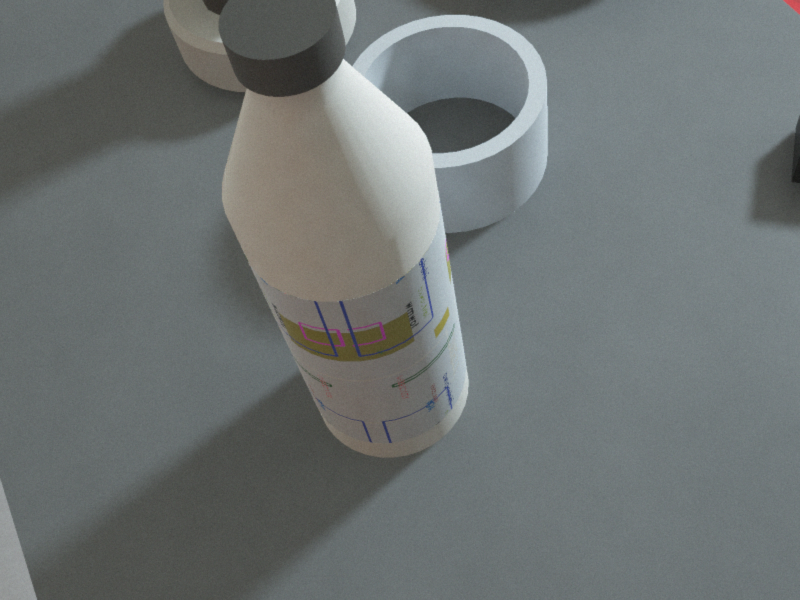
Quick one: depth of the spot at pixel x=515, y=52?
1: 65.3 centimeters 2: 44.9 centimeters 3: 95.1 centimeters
2: 44.9 centimeters
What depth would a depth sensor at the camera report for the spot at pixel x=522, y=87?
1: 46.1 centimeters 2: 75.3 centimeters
1: 46.1 centimeters
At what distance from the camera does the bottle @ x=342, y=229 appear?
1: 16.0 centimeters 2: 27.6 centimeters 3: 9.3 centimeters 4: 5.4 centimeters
2: 27.6 centimeters
